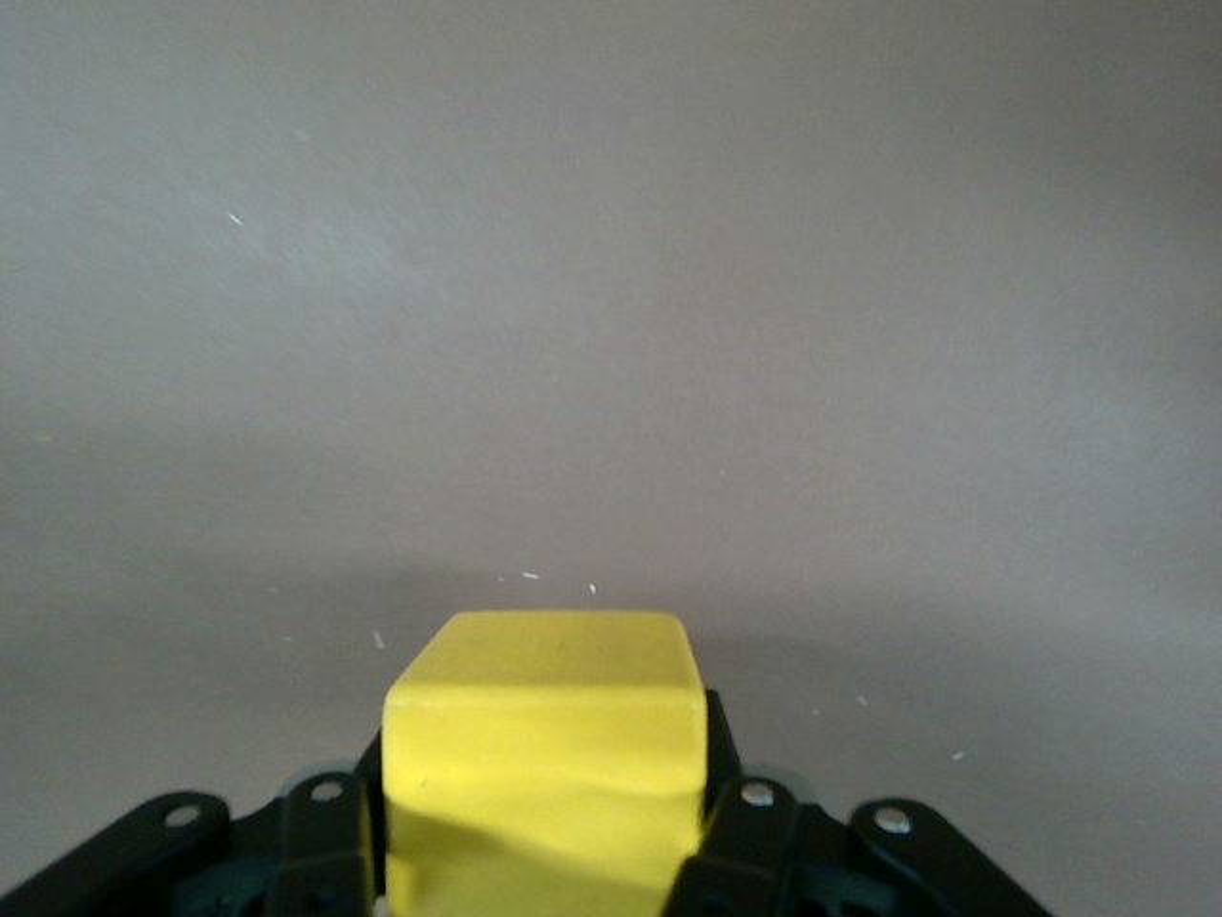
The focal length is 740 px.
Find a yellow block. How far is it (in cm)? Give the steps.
Pixel: (545, 730)
Edge pixels: (384, 764), (705, 764)
Size in pixels = 705 − 384 = 321 px
Real size ≈ 5.0 cm
Depth = focal length × real size ÷ size in pixels = 740 × 5.0 ÷ 321 = 11.5 cm
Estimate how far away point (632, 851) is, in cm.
11.3
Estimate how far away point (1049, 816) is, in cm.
24.0
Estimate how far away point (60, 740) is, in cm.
24.6
